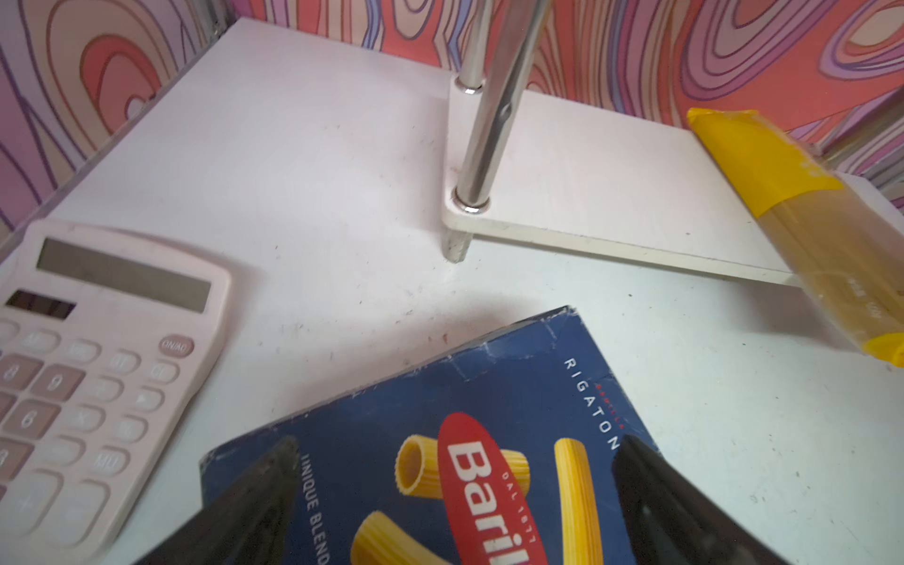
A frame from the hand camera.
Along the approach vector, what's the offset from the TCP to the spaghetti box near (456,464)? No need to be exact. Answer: Estimated 0.03 m.
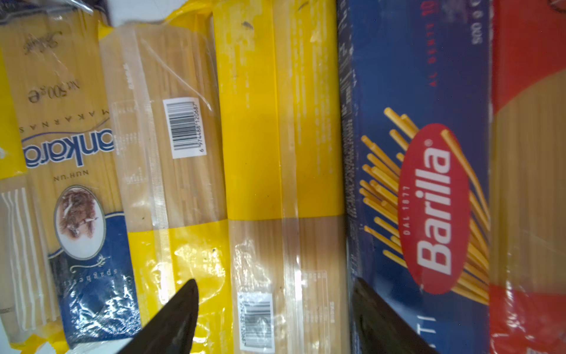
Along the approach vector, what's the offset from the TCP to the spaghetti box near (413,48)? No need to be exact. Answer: Estimated 0.06 m.
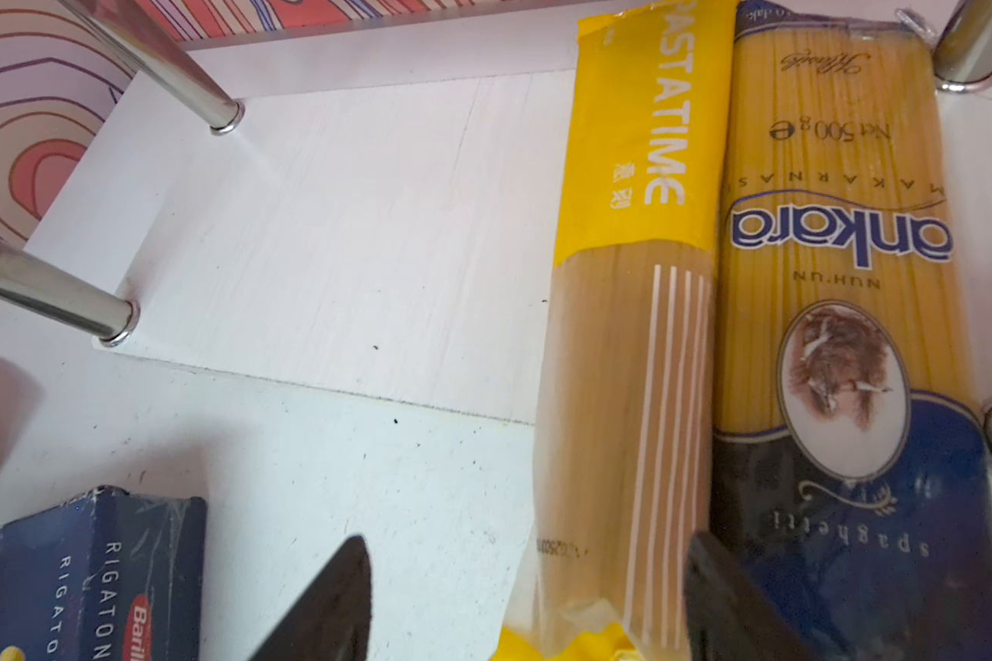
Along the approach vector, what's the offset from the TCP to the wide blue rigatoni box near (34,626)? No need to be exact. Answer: Estimated 0.09 m.
